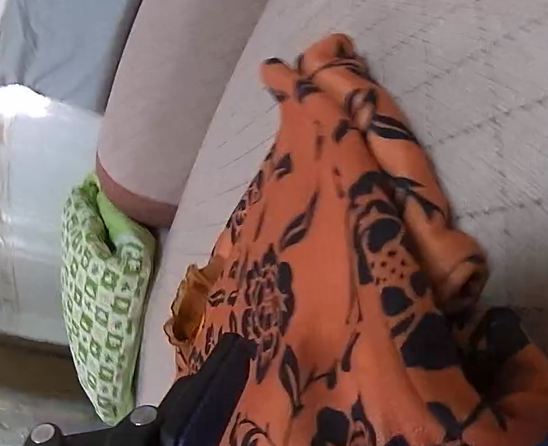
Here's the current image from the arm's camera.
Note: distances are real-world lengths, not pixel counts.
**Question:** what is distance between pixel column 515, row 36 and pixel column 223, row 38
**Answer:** 55.8cm

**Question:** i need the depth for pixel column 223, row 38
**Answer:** 59.3cm

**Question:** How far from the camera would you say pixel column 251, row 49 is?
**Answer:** 51.7cm

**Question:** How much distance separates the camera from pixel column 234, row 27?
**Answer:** 58.1cm

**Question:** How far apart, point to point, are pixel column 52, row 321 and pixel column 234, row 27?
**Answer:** 136.6cm

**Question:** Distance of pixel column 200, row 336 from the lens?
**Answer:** 34.0cm

